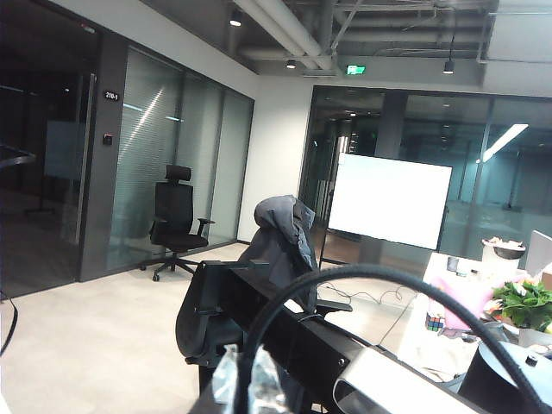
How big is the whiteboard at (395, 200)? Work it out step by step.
Real size ≈ 81.0 cm
Endpoints: (334, 191), (443, 208)
Size in the image = √((443 − 334)² + (208 − 191)²) = 110 px
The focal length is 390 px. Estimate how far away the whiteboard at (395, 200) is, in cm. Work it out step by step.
Depth = focal length × real size / size in the image = 390 × 81.0 / 110 = 287.2 cm
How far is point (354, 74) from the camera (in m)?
4.590
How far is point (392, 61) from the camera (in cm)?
441.9
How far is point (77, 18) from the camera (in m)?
2.764
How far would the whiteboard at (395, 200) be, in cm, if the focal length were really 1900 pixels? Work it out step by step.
Depth = focal length × real size / size in the image = 1900 × 81.0 / 110 = 1399.1 cm
